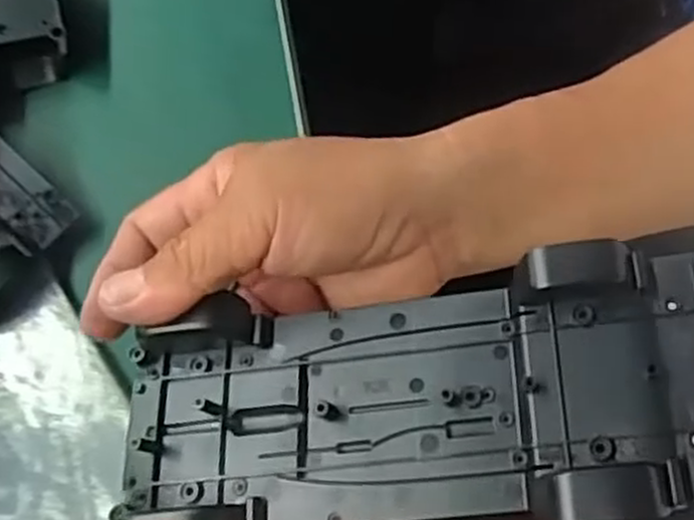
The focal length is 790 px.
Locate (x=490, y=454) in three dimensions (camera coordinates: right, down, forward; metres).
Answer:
(0.043, 0.058, 0.234)

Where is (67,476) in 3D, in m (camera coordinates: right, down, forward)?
(-0.104, 0.082, 0.327)

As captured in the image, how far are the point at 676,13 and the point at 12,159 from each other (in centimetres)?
104.1

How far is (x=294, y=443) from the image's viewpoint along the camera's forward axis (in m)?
0.26

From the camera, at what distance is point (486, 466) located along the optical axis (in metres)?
0.23

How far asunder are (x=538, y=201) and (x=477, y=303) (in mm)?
51

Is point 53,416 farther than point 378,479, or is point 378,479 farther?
point 53,416

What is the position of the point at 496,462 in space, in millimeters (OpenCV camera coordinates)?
(45, 60, 232)

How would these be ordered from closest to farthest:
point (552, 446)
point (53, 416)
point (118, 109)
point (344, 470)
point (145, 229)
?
point (552, 446) < point (344, 470) < point (145, 229) < point (53, 416) < point (118, 109)

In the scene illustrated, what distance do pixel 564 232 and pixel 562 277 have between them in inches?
2.57

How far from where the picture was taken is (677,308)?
22.5cm

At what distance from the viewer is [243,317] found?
0.27 metres

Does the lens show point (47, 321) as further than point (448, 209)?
Yes

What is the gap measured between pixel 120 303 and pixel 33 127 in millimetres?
168

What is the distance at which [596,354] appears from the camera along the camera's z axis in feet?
0.76

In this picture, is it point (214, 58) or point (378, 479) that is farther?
point (214, 58)

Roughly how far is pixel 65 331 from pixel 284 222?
141mm

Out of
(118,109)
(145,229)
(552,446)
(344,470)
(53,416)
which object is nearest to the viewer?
(552,446)

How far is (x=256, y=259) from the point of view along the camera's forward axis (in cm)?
25.3

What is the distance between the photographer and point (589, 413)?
0.738 ft

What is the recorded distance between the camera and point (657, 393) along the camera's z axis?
0.22 meters

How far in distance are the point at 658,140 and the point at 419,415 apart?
0.14 metres

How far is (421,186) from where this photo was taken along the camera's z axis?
256mm
